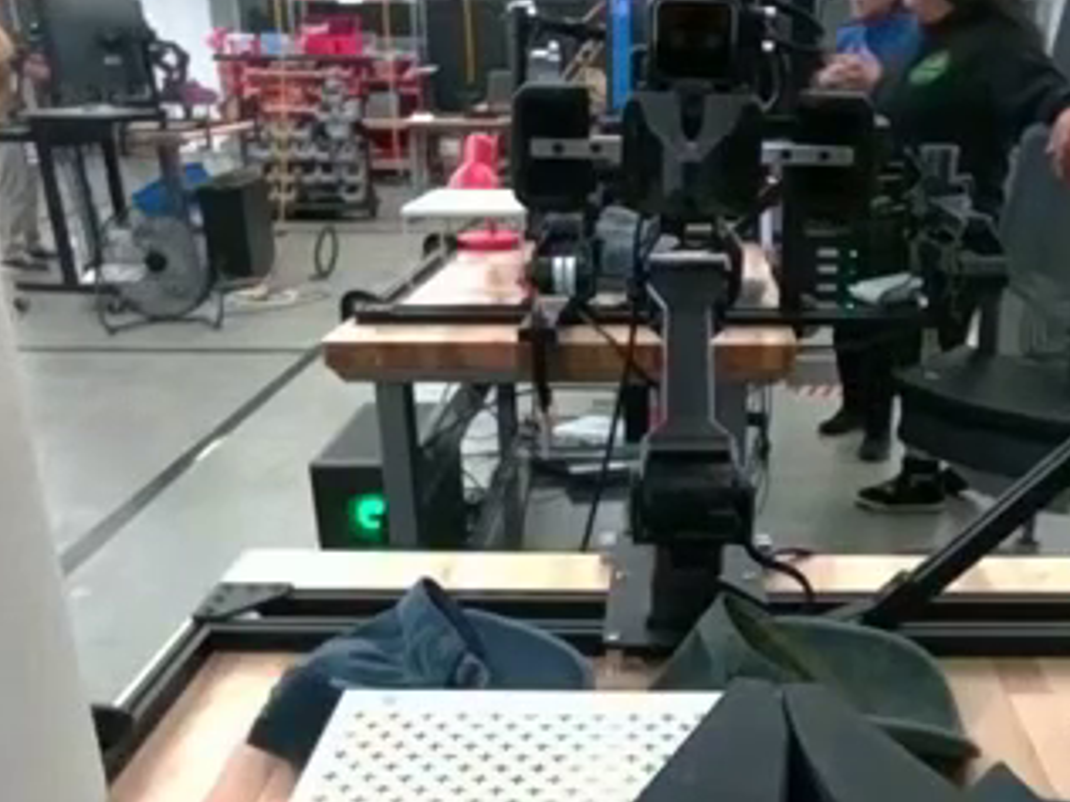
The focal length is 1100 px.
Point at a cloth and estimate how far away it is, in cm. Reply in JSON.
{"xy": [851, 658], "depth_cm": 75.2}
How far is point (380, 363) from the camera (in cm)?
183.3
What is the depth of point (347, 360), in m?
1.840
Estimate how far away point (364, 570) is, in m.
0.947
